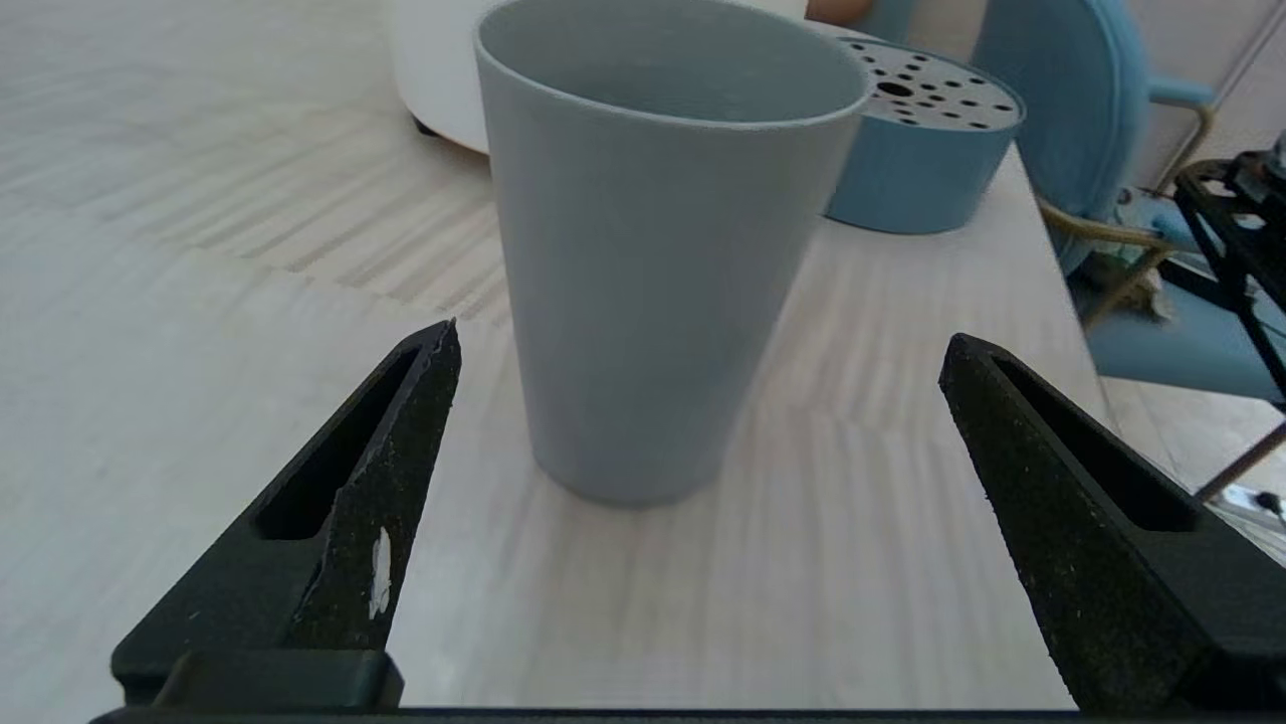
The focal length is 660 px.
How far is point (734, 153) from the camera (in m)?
0.120
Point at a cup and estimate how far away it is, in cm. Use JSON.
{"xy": [676, 149], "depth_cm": 11.8}
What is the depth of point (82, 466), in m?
0.197
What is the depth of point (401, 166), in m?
0.353
